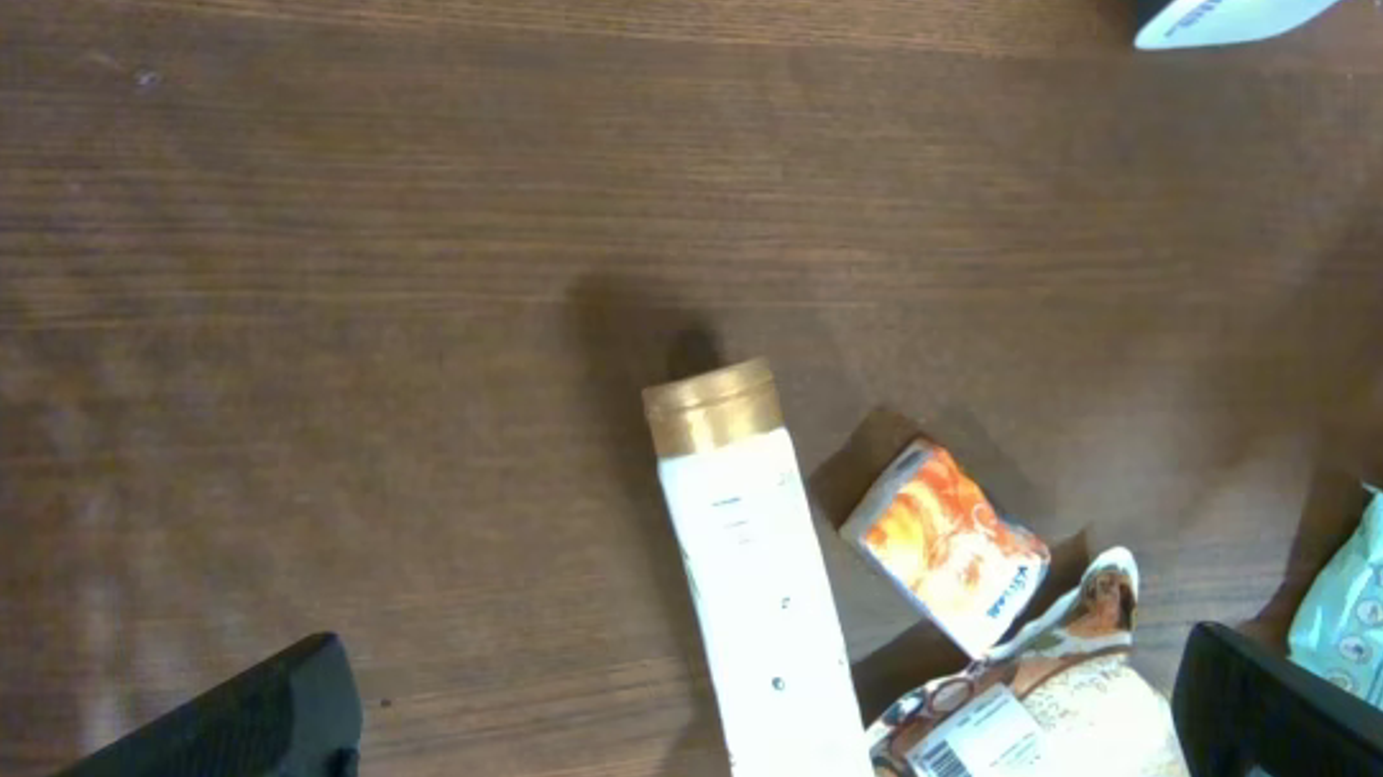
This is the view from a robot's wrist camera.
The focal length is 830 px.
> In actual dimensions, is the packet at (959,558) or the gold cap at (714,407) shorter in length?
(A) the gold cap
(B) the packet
A
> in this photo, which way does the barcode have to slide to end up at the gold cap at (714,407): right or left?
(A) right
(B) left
B
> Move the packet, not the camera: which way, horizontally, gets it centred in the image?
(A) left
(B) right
A
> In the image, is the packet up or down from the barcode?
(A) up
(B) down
A
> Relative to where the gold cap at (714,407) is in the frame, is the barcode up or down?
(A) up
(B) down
B
